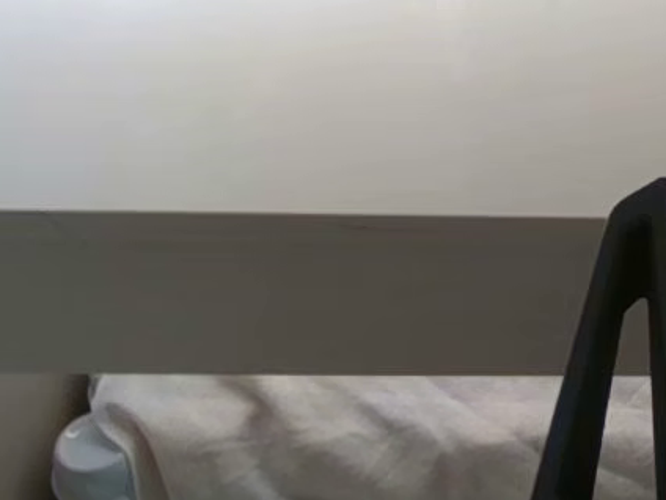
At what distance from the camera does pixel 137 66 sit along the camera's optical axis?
1.654ft

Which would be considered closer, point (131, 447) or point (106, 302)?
point (106, 302)

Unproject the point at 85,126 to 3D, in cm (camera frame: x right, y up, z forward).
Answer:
(-10.0, 5.2, 47.0)

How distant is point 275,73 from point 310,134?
53 millimetres

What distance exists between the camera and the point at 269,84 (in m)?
0.482

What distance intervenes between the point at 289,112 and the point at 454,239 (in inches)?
4.05

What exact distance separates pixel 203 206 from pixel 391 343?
0.100 meters

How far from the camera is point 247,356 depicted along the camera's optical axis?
1.554ft

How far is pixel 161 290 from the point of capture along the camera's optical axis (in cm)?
45.1

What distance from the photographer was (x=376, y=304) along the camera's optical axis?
0.438m

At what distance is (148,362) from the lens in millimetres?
488

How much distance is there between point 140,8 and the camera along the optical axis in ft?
1.792

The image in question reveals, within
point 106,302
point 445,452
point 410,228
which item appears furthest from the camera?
point 445,452

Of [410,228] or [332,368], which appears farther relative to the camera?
[332,368]

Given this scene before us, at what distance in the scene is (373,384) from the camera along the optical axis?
73.8 centimetres

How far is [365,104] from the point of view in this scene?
461 mm

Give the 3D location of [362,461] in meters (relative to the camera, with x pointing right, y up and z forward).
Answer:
(0.022, -0.149, 0.737)

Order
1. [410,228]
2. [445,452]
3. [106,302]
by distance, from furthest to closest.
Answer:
[445,452], [106,302], [410,228]

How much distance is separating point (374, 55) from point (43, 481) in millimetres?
453

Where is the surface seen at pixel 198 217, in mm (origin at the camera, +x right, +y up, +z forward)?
(-49, 12, 419)

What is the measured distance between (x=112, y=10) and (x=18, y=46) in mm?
48

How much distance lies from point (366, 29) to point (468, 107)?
0.086 m
